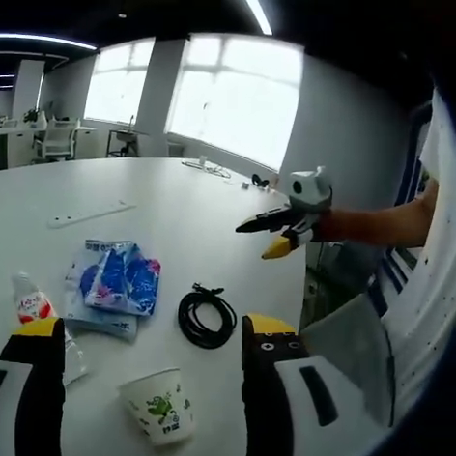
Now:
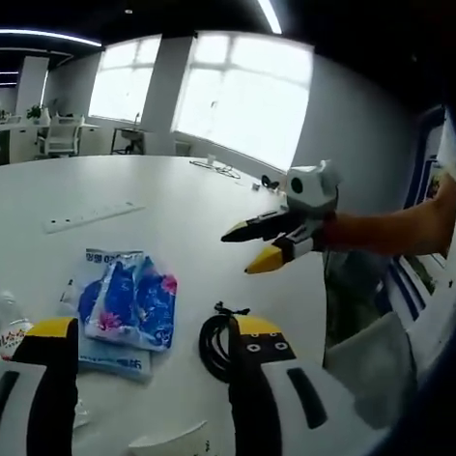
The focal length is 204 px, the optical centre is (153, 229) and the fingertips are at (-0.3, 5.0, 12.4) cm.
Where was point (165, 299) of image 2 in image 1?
[150, 277]
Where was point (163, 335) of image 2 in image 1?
[147, 304]
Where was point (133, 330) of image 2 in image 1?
[122, 297]
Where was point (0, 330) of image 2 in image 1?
[18, 300]
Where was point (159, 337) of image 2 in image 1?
[144, 306]
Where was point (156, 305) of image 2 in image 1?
[143, 282]
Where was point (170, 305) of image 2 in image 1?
[154, 282]
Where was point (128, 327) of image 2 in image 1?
[119, 294]
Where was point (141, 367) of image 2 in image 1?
[129, 328]
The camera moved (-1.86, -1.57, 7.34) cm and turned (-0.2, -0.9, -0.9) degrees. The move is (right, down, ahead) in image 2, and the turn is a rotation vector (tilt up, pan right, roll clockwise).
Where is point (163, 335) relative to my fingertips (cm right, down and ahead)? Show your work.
In image 1: (147, 304)
Lens distortion: too large to triangulate
Depth by eye: about 22.3 cm
Right of the camera: about 1.3 cm
Down from the camera: about 12.8 cm
Offset = (right, down, depth) - fingertips = (1.3, 12.8, 22.3) - (-0.3, 5.0, 12.4) = (1.6, 7.8, 9.9) cm
Between the fingers? no
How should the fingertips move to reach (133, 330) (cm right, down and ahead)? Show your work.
In image 1: (122, 297)
Lens distortion: too large to triangulate
Depth by eye: about 19.9 cm
Right of the camera: about -2.2 cm
Down from the camera: about 10.8 cm
Offset = (right, down, depth) - fingertips = (-2.2, 10.8, 19.9) - (-0.3, 5.0, 12.4) = (-1.9, 5.8, 7.5) cm
Between the fingers? no
